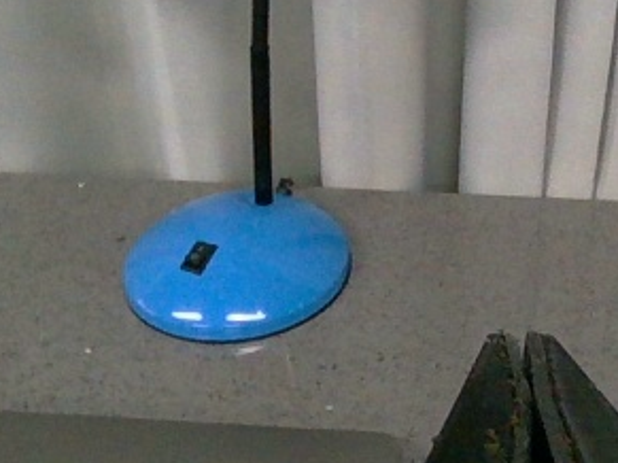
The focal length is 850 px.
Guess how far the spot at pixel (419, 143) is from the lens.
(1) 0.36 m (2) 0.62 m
(2)
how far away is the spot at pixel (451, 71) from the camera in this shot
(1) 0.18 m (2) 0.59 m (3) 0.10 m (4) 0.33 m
(2)
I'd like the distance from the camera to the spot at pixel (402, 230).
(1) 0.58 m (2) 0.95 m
(1)
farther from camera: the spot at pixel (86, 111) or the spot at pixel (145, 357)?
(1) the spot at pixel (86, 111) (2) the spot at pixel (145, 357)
(1)
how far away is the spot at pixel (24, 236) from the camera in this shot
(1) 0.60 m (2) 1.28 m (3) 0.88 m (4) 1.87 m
(1)
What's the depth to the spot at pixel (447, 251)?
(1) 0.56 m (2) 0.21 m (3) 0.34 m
(1)
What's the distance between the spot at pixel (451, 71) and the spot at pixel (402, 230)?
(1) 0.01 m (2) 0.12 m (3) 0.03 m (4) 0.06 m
(2)
